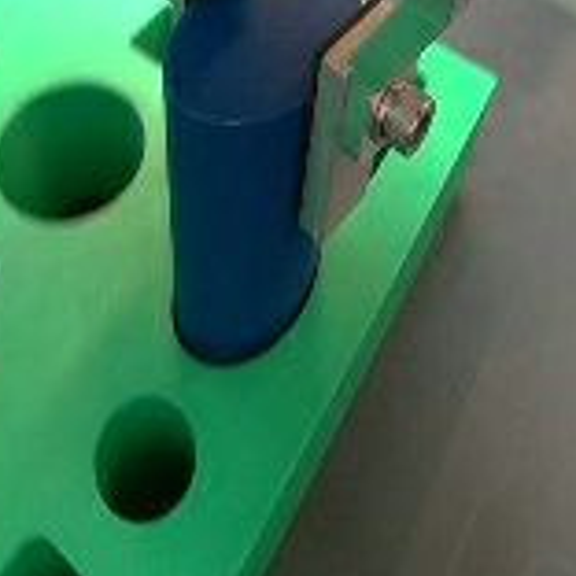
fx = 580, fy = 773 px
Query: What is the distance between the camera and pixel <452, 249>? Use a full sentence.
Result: The image puts pixel <452, 249> at a depth of 259mm.
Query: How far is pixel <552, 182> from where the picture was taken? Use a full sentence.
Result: The depth of pixel <552, 182> is 282mm.
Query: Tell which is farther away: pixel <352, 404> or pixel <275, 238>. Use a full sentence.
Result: Out of pixel <352, 404> and pixel <275, 238>, the one further from the camera is pixel <352, 404>.
